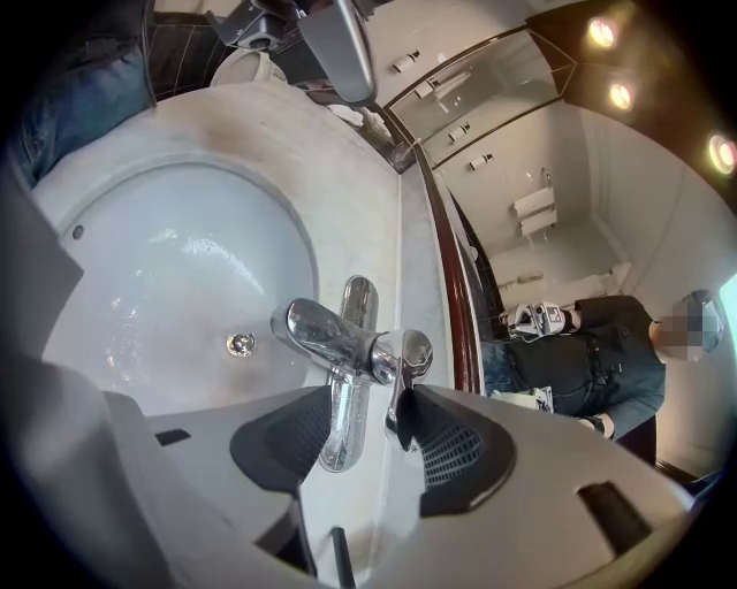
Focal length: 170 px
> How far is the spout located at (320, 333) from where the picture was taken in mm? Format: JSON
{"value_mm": 107}
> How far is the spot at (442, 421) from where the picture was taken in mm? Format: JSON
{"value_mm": 70}
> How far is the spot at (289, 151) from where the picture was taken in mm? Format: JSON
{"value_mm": 256}
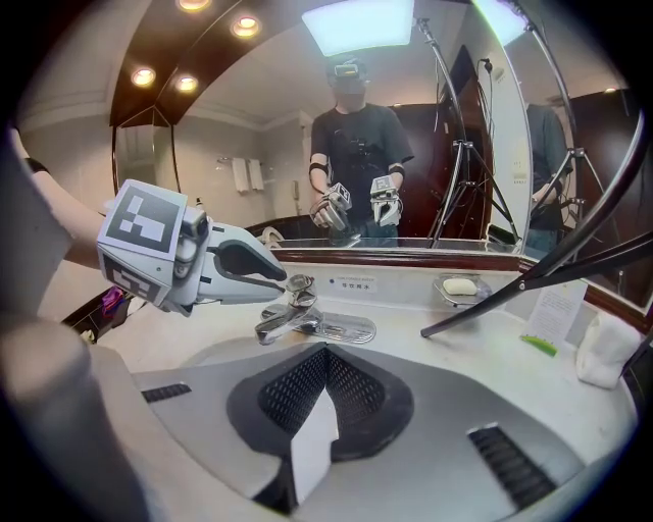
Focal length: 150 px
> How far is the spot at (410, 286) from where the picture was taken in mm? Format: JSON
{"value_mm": 300}
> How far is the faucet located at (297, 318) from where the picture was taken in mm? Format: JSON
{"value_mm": 237}
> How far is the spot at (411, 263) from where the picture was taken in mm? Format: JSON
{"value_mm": 280}
